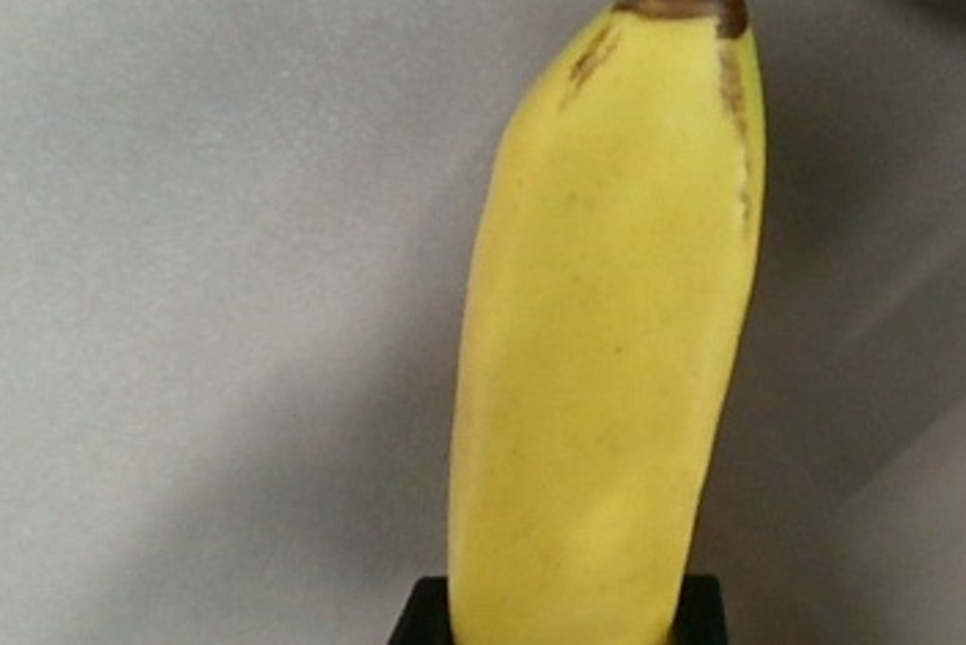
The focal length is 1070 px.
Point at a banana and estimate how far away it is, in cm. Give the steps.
Pixel: (616, 245)
Endpoints: (456, 395), (711, 435)
Apparent span = sqrt((711 - 456)^2 + (435 - 395)^2) = 258 px
Physical span: about 3.2 cm
Distance = focal length * physical span / apparent span = 1070 * 3.2 / 258 = 13.3 cm
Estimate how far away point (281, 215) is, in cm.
15.0
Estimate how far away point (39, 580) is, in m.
0.17
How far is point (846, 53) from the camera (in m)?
0.15
